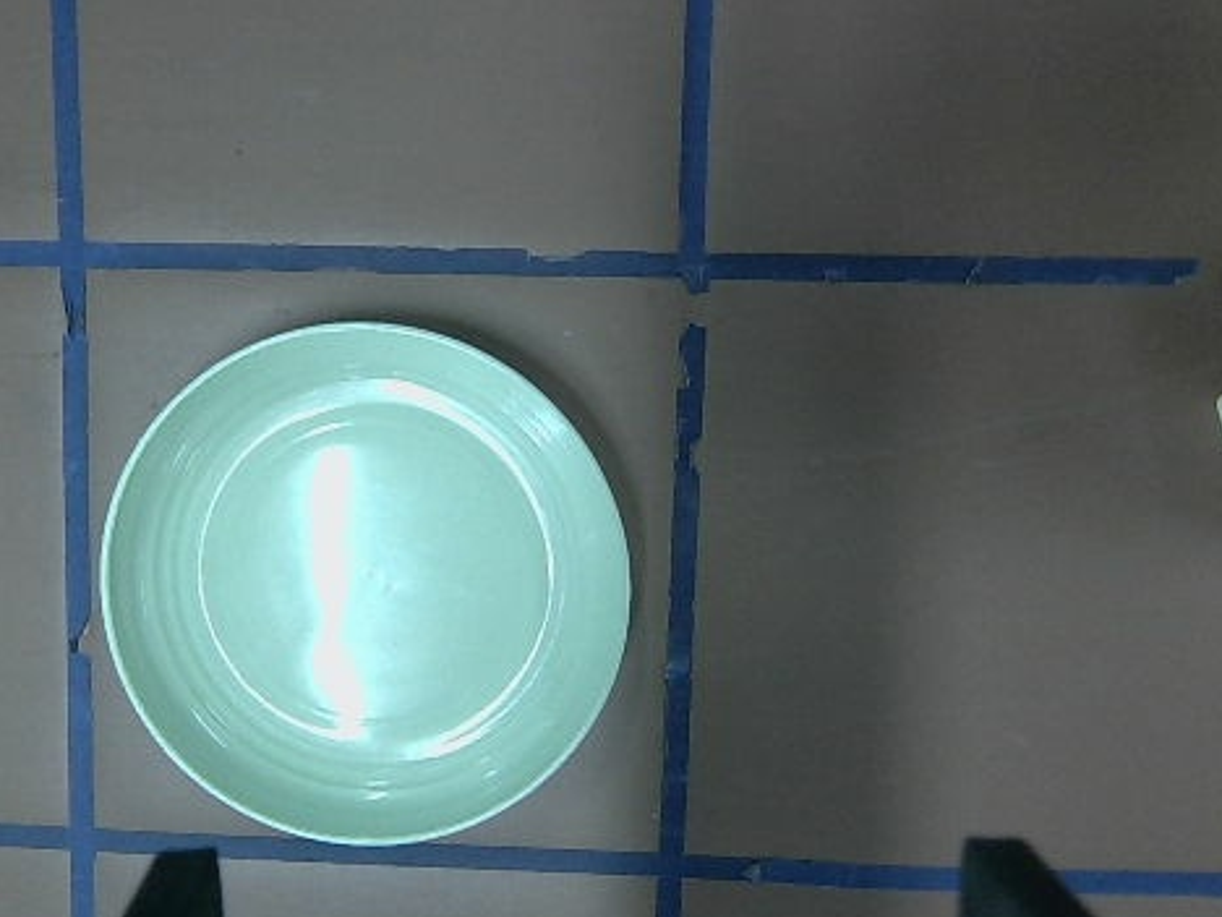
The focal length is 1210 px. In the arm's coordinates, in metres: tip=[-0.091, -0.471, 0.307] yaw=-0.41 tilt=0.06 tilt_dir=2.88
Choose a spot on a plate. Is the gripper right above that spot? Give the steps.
Plate: at (361, 576)
Going straight down, the gripper lands at: (566, 493)
Offset right in the image ≈ -0.082 m
Offset up in the image ≈ -0.033 m
Image right, in the arm's axes = (cos(yaw), sin(yaw)) = (cos(-0.41), sin(-0.41)) = (0.917, -0.399)
Image up, in the arm's axes = (-sin(yaw), cos(yaw)) = (0.399, 0.917)
Move = offset right * image right + offset up * image up = -0.082 * (0.917, -0.399) + (-0.033) * (0.399, 0.917) = (-0.088, 0.002) m
Goal = tip + move = (-0.091, -0.471) + (-0.088, 0.002) = (-0.179, -0.469) m
Distance to move = sqrt((-0.088)^2 + 0.002^2) = 0.088 m
Lined up (within 0.02 m)? 0.088 >= 0.02, so no
